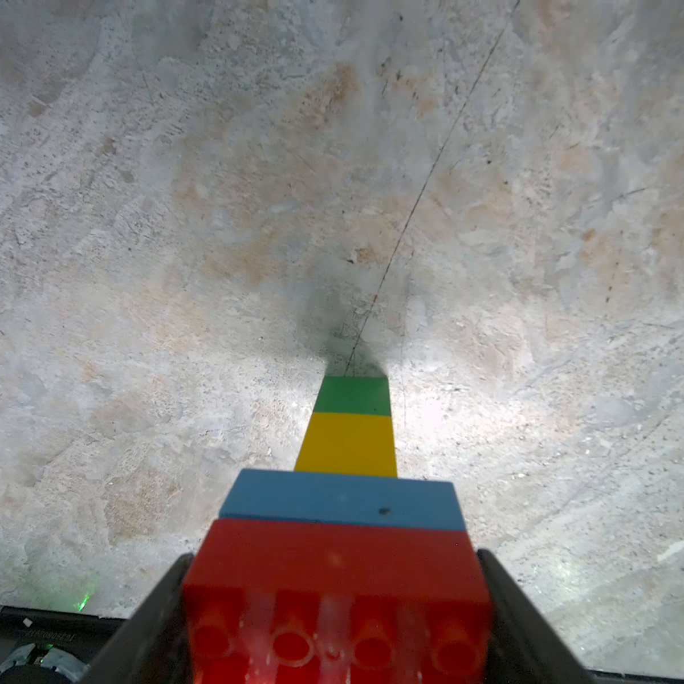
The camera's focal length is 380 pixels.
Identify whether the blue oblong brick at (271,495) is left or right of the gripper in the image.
left
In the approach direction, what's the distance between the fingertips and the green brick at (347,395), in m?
about 0.08 m
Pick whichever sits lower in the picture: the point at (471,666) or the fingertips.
the point at (471,666)
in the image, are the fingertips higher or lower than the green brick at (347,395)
lower
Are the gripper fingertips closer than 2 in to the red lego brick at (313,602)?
yes
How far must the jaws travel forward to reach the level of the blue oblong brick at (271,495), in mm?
about 14 mm
